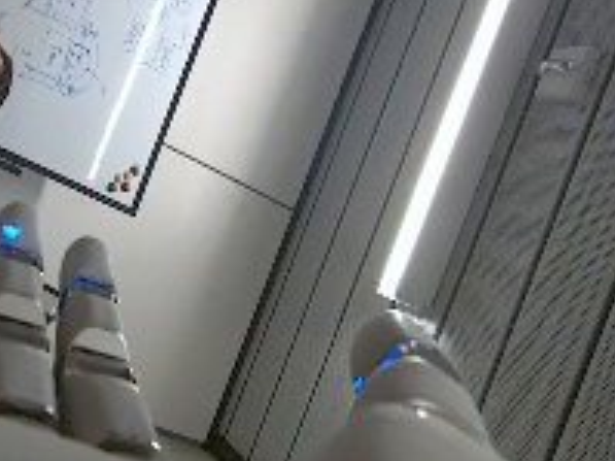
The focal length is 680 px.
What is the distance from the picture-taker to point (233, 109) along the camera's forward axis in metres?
2.391

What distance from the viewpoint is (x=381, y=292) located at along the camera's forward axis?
187.7 centimetres

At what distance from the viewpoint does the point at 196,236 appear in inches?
92.93

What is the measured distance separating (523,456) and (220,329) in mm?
1174

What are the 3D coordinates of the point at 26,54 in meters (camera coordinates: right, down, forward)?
(-0.789, -0.458, 1.809)

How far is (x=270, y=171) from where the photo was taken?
2.483m

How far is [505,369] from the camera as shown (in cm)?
165.3

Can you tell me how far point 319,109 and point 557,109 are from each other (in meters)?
0.937

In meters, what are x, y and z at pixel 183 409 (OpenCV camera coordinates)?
(-0.454, 0.597, 2.401)

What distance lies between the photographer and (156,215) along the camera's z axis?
7.475ft

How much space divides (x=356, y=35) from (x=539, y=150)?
1.009 m

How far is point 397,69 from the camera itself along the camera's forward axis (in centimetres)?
238.8

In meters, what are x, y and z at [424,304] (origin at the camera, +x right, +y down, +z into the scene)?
(0.284, 0.182, 1.891)

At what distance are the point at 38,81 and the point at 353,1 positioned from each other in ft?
4.066

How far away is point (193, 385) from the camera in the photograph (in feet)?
7.903

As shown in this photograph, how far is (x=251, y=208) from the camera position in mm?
2458
